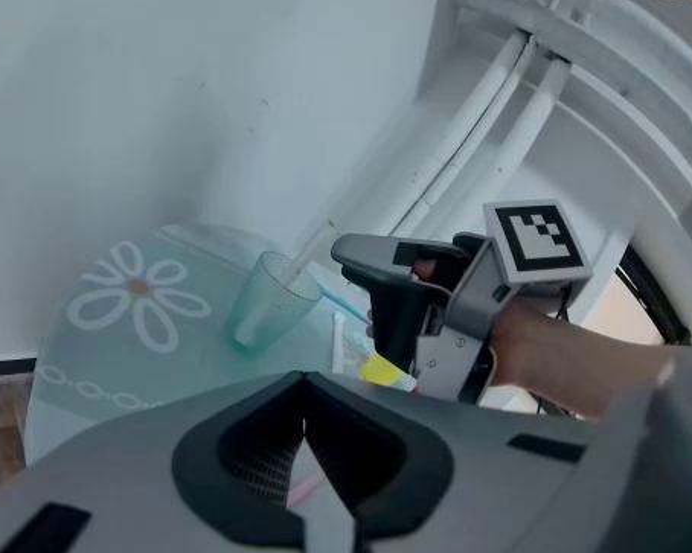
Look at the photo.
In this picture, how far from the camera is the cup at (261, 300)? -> 0.200 m
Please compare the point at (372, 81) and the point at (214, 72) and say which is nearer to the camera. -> the point at (214, 72)
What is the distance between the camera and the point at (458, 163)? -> 0.706 m
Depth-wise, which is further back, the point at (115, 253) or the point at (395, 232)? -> the point at (395, 232)
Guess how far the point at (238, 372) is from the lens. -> 0.202 m
